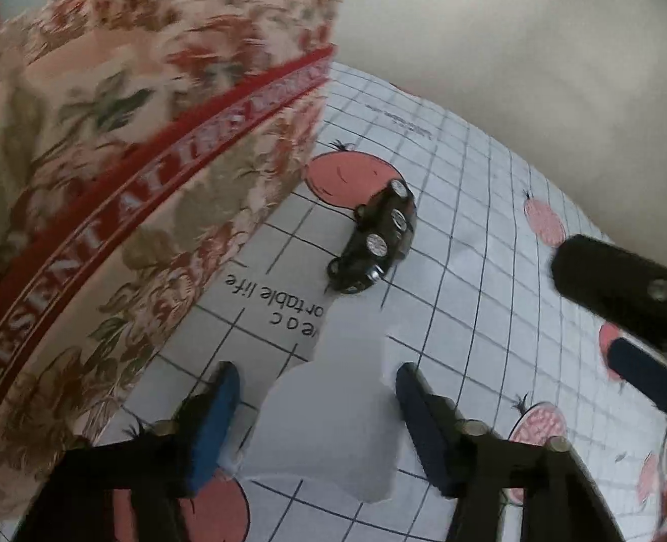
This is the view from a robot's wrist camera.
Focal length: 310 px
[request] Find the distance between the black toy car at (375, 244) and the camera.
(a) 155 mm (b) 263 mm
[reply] a
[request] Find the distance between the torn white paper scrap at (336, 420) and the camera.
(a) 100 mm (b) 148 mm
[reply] a
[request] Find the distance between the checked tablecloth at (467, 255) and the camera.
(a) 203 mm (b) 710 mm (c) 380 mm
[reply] a
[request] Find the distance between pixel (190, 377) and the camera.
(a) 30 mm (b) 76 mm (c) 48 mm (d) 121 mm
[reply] d
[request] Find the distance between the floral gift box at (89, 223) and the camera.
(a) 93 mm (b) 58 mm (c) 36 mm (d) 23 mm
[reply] b
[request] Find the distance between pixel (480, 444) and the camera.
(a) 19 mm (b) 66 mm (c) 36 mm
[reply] b
